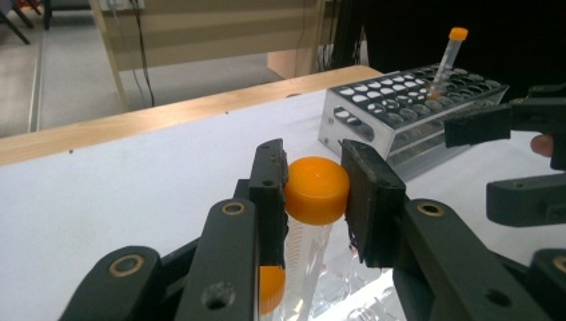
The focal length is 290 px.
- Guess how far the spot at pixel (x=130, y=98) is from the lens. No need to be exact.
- 1747 mm.
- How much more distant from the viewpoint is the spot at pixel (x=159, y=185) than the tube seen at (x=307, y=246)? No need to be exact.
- 203 mm.
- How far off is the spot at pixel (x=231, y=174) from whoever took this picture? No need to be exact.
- 326 mm.
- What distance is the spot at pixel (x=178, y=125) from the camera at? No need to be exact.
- 397 mm.
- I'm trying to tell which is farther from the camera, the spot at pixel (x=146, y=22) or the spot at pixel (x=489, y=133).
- The spot at pixel (x=146, y=22).
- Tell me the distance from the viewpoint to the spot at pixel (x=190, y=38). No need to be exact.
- 1443 mm.
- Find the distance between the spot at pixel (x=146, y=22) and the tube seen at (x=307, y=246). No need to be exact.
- 1509 mm.
